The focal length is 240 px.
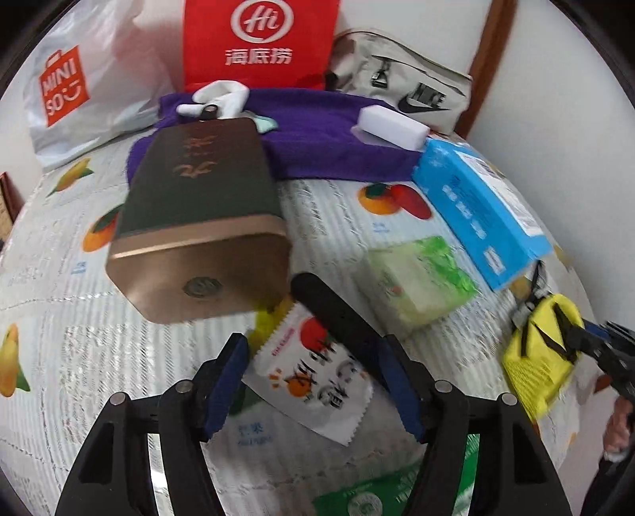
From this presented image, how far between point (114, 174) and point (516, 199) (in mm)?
428

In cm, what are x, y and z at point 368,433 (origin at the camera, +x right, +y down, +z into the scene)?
(2.8, 8.1, 10.3)

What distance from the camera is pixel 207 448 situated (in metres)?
0.087

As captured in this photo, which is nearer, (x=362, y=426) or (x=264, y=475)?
(x=264, y=475)

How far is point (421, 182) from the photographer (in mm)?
232

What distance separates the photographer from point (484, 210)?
0.543 feet

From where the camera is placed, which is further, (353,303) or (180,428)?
(353,303)

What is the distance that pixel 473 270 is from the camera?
0.187 m

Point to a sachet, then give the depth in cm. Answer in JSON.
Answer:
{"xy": [314, 381], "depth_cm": 11.5}

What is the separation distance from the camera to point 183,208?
8.5 centimetres

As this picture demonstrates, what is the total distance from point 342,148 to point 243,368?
186mm

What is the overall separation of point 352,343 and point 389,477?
0.080 metres

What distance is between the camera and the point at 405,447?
0.100 meters

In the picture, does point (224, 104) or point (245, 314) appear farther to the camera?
point (224, 104)

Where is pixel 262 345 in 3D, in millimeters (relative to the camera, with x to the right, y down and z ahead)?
(-27, 37, 122)

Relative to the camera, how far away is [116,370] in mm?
95

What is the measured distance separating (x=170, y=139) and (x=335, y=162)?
0.456 ft

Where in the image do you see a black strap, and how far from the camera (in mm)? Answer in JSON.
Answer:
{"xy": [337, 314], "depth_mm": 135}

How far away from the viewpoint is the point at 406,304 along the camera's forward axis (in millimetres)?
128
